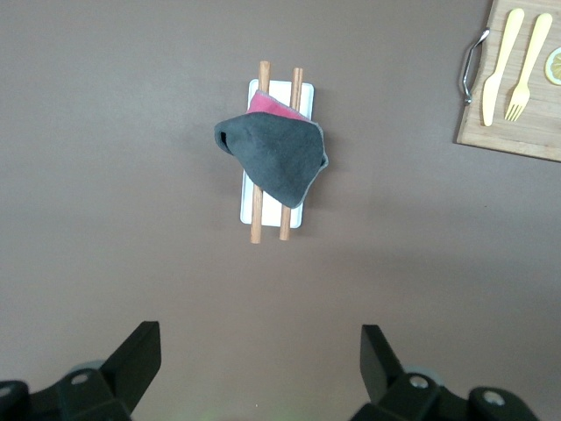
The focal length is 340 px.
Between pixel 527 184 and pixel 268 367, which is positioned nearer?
pixel 527 184

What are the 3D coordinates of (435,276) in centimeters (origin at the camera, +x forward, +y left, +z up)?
(60.4, -27.1, -11.1)

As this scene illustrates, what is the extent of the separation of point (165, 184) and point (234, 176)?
123 mm

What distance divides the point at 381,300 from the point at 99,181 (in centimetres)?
54.7

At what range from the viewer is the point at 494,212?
1.907 feet

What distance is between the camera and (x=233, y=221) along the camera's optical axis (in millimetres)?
600

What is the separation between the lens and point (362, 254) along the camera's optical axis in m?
0.602

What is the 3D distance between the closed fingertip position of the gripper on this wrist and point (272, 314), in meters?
0.479

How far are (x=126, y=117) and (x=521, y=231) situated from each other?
707 mm

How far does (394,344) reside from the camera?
62.9cm

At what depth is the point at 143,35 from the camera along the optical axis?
21.71 inches

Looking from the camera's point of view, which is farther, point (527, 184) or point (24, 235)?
point (24, 235)

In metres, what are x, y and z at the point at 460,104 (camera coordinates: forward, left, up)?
(0.553, -0.291, 0.180)

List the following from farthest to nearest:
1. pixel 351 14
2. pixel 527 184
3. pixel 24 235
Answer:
pixel 24 235 → pixel 527 184 → pixel 351 14

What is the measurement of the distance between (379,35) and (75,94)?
20.24 inches

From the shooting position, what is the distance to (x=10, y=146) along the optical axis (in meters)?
0.588

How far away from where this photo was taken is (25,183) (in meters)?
0.599

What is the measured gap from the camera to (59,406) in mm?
101

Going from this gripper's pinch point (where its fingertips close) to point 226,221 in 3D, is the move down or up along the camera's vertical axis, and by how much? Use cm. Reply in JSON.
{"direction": "up", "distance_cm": 5.0}

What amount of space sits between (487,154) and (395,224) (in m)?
0.191

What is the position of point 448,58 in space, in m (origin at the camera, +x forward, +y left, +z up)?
(0.542, -0.266, 0.251)

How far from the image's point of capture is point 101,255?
61.8 centimetres

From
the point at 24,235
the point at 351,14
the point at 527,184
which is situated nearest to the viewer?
the point at 351,14

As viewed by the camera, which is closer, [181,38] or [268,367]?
[181,38]

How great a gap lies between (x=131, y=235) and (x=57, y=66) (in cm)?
30.8

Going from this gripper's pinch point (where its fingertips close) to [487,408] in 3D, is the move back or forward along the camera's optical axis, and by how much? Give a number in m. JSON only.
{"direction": "back", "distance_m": 0.072}

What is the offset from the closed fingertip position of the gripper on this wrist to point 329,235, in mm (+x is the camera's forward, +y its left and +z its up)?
(434, -91, 25)
